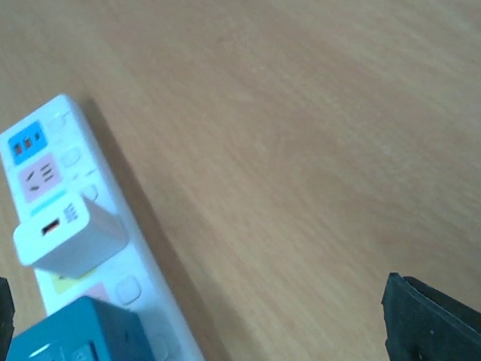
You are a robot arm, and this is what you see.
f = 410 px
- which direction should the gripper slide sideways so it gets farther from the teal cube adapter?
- Right.
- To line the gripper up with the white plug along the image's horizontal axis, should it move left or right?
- Left.
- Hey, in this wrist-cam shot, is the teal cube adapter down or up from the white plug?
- Down.
